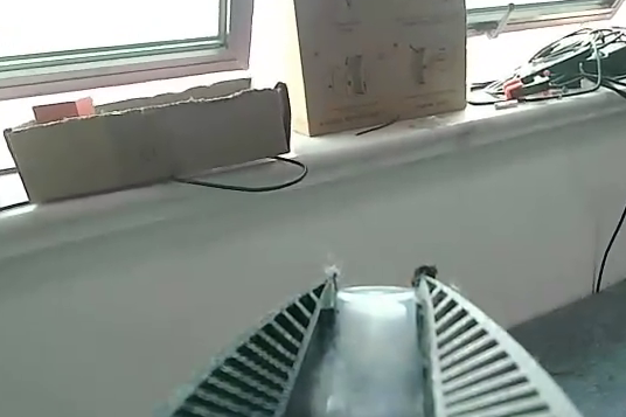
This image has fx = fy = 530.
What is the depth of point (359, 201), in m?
0.495
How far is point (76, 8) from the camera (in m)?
0.734
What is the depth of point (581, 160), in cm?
62.0
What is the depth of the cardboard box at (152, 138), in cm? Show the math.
Actual size: about 18.2 cm
Edges: (16, 166), (288, 112)
Apparent size = sqrt((288 - 16)^2 + (166 - 112)^2) = 277 px
Depth = focal length * actual size / apparent size = 530 * 18.2 / 277 = 34.8 cm
